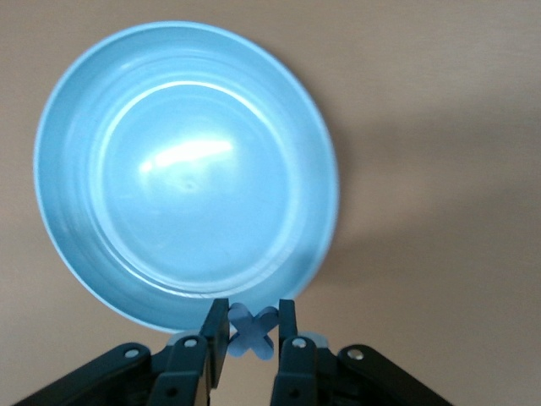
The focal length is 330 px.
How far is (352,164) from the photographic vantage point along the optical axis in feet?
0.704

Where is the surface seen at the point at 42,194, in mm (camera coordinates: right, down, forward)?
(-156, -8, 220)

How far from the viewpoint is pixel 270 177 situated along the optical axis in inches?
8.65

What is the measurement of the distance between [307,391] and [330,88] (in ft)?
0.576

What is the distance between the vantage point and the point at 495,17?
188 millimetres

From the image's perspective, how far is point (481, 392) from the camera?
0.770ft

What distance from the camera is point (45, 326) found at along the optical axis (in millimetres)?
276

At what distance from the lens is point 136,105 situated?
22.1 cm

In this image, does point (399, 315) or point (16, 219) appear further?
point (16, 219)

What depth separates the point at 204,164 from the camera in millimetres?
225

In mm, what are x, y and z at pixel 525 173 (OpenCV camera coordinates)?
(157, -20, 202)

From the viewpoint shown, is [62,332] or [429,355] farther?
[62,332]

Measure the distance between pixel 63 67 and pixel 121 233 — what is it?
124 millimetres

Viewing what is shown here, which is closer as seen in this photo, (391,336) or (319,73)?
(319,73)

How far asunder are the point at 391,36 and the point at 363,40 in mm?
17

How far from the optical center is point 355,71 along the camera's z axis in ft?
0.668

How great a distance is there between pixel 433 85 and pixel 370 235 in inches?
4.02

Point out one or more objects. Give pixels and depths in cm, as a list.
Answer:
- small blue x-shaped letter (252, 330): 15.7 cm
- blue plate (187, 169): 22.7 cm
